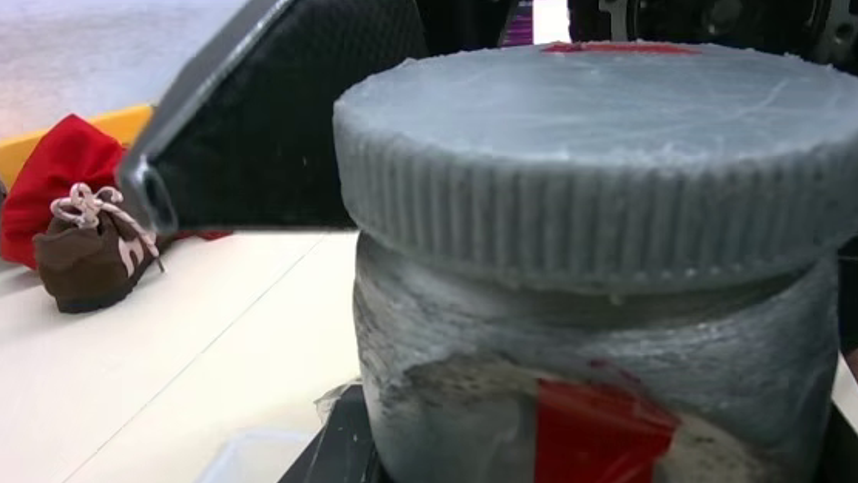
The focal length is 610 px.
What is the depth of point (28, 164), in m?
0.526
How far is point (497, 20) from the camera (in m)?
0.091
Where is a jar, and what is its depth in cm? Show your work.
Pixel: (601, 482)
Endpoints: (363, 371), (834, 371)
Size in pixels = 834 - 363 = 471 px
Actual size ≈ 4.8 cm
Distance from the camera = focal length * actual size / size in pixels = 610 * 4.8 / 471 = 6.2 cm
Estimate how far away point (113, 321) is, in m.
0.499
